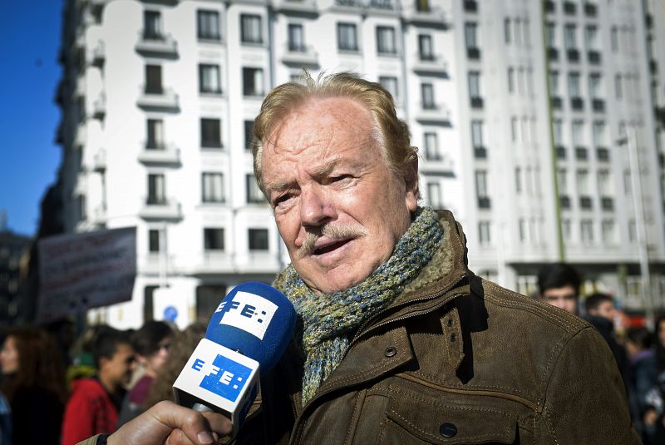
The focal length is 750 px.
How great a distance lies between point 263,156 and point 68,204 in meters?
41.4

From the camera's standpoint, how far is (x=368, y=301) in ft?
6.73

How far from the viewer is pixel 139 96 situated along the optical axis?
32500 mm

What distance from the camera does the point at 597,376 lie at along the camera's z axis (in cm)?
195

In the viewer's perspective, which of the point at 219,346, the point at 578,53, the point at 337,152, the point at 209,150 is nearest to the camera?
the point at 219,346

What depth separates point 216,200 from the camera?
3316cm

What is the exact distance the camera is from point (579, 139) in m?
41.5

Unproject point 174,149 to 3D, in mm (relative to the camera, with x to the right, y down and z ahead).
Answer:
(-6945, -3208, 32812)

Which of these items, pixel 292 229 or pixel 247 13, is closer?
pixel 292 229

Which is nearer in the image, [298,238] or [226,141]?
[298,238]

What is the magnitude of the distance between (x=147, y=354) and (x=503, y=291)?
339cm

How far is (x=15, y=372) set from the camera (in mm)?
5688

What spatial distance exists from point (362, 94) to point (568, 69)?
41.9 meters

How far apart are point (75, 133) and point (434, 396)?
131ft

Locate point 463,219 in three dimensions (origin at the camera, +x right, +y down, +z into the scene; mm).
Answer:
(6573, -167, 37562)

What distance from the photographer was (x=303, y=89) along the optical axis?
2438mm

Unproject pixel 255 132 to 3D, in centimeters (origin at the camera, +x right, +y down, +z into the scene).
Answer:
(-26, -30, 254)

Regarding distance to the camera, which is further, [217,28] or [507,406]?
[217,28]

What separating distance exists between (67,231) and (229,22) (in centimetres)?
1568

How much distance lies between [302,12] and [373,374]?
117 ft

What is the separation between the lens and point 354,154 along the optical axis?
89.7 inches

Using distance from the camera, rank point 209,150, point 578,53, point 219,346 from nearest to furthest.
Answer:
point 219,346, point 209,150, point 578,53

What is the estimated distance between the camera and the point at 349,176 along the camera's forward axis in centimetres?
227
